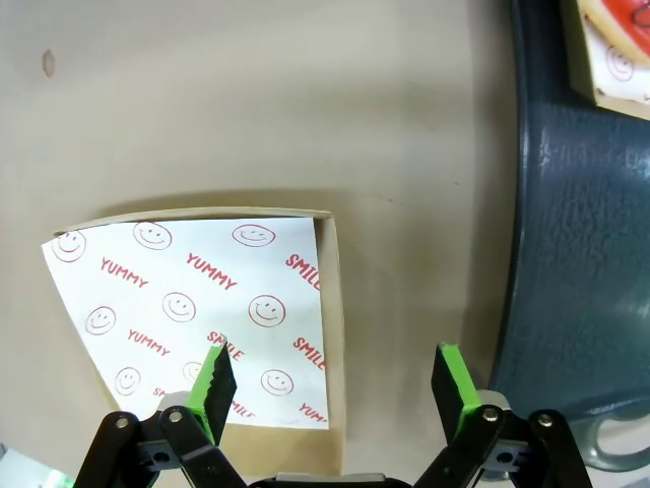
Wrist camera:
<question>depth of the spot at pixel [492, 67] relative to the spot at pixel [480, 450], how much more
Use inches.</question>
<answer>2.4</answer>
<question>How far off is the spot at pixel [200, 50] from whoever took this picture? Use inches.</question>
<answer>5.5</answer>
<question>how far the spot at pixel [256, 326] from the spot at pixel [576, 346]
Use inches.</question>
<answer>6.8</answer>
